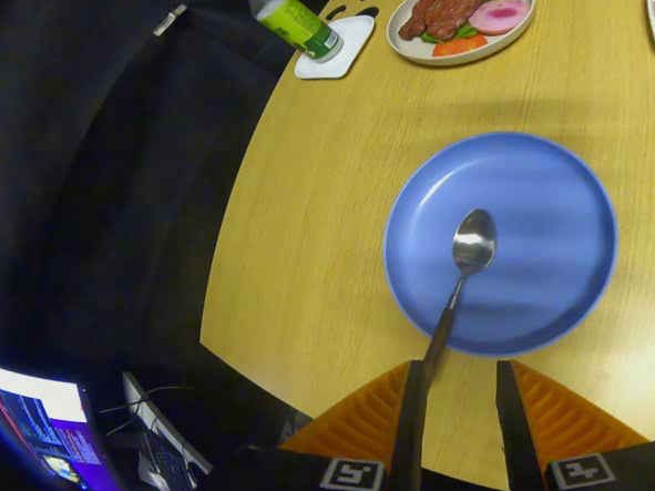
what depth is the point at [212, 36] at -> 79.2 centimetres.
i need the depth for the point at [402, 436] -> 9.1 centimetres.
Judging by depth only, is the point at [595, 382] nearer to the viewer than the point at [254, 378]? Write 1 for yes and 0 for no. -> 1
